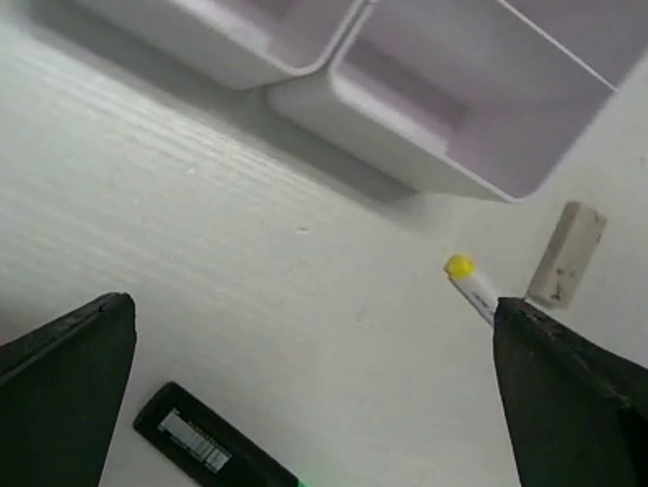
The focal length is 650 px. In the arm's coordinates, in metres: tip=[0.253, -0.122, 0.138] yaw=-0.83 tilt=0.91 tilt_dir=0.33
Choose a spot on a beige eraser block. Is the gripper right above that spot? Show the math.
Beige eraser block: pixel (579, 231)
Spot straight below the gripper: (182, 256)
Offset right in the image ≈ 0.199 m
Offset up in the image ≈ 0.005 m
Image right, in the arm's axes = (cos(yaw), sin(yaw)) = (cos(-0.83), sin(-0.83)) = (0.675, -0.738)
Image up, in the arm's axes = (-sin(yaw), cos(yaw)) = (0.738, 0.675)
Move = offset right × image right + offset up × image up = 0.199 × (0.675, -0.738) + 0.005 × (0.738, 0.675) = (0.138, -0.143) m
New position = tip + move = (0.253, -0.122) + (0.138, -0.143) = (0.391, -0.265) m
Length of the move = √(0.138² + (-0.143)²) = 0.199 m
Lined up (within 0.02 m)? 0.199 ≥ 0.02, so no
